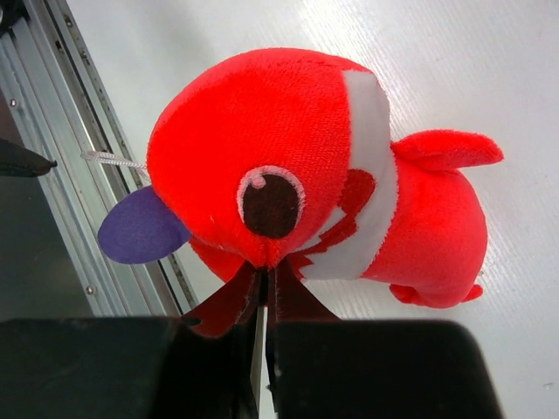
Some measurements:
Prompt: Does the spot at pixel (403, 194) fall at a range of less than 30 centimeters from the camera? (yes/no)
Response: Yes

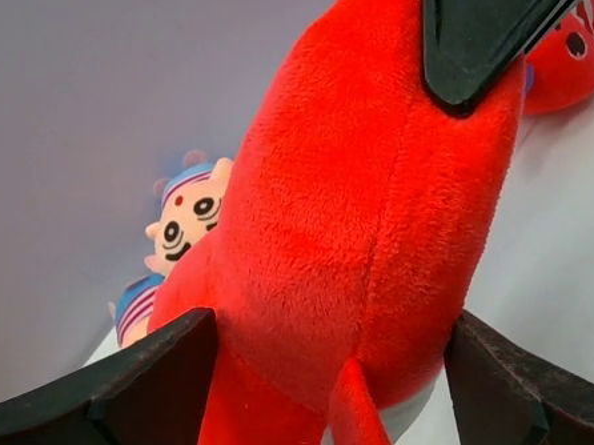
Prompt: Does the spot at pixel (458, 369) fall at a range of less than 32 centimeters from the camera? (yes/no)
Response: Yes

